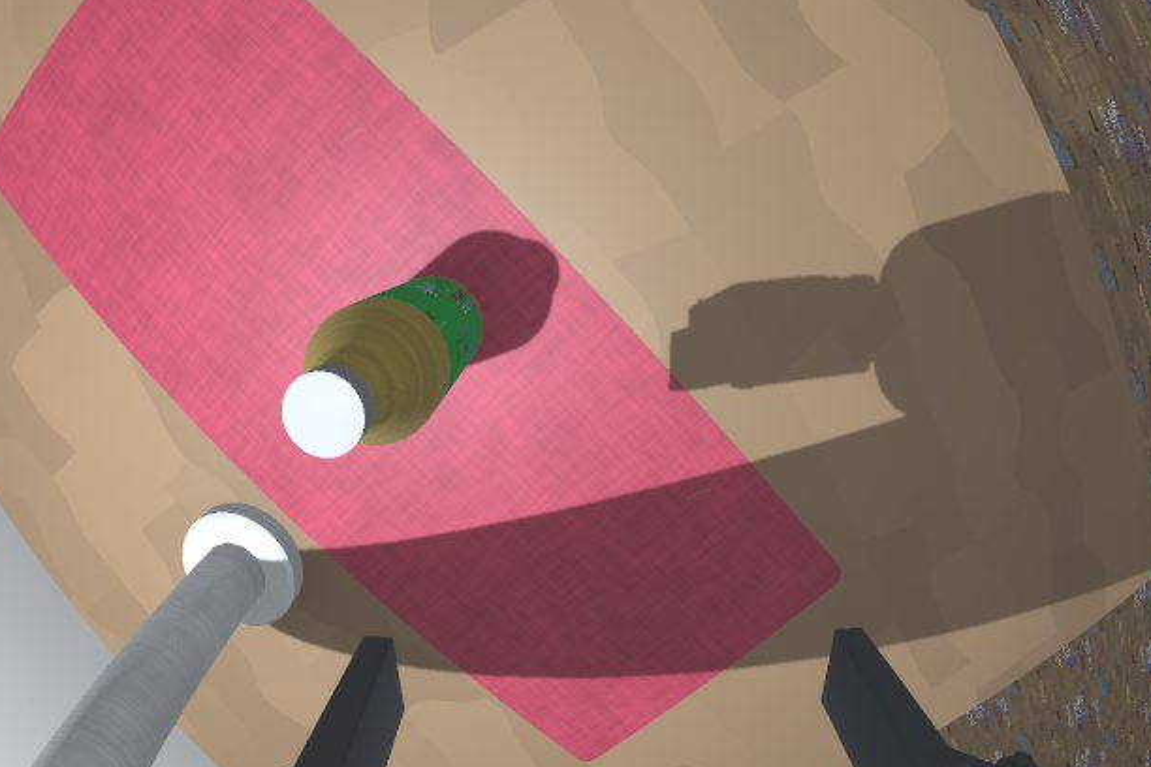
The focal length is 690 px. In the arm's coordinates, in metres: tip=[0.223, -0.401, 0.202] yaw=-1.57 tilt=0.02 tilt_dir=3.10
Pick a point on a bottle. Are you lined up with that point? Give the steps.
Bottle: at (382, 365)
Where the gripper would land: (590, 397)
Gap right in the image ≈ -0.080 m
Gap up in the image ≈ 0.055 m
Image right, in the arm's axes = (cos(yaw), sin(yaw)) = (cos(-1.57), sin(-1.57)) = (0.001, -1.000)
Image up, in the arm's axes = (-sin(yaw), cos(yaw)) = (1.000, 0.001)
Move = gap right · image right + gap up · image up = -0.080 · (0.001, -1.000) + 0.055 · (1.000, 0.001) = (0.055, 0.080) m
Goal = tip + move = (0.223, -0.401) + (0.055, 0.080) = (0.278, -0.321) m
Distance to move = √(0.055² + 0.080²) = 0.097 m
Lined up (within 0.02 m)? 0.097 ≥ 0.02, so no
